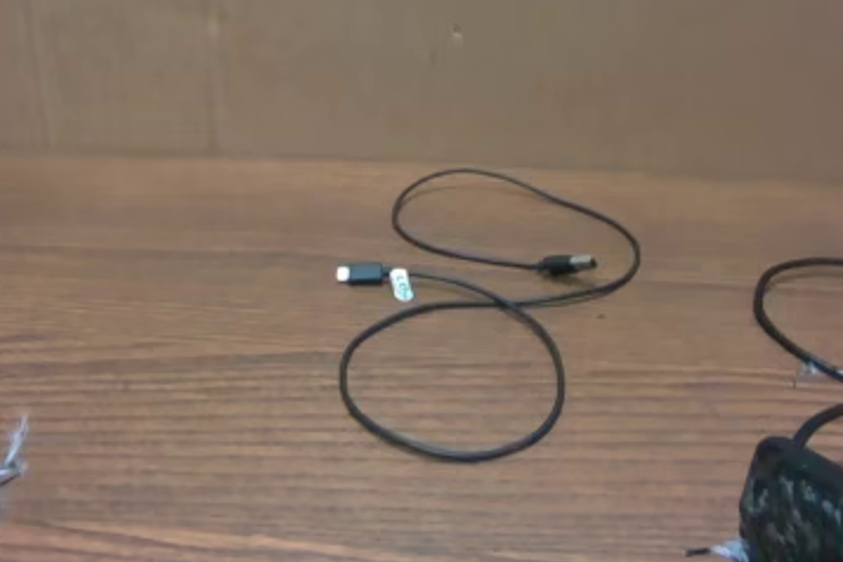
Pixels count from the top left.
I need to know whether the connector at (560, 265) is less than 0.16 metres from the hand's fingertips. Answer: No
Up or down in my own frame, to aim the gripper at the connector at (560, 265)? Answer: Down
